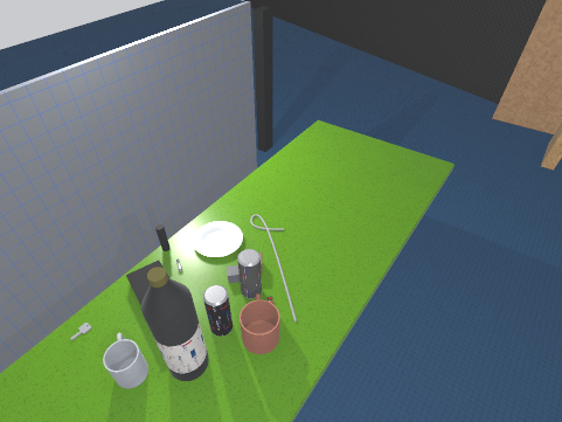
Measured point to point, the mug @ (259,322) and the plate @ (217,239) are 11.9 in apart.
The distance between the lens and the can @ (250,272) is 32.6 in.
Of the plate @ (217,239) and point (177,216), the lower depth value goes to the plate @ (217,239).
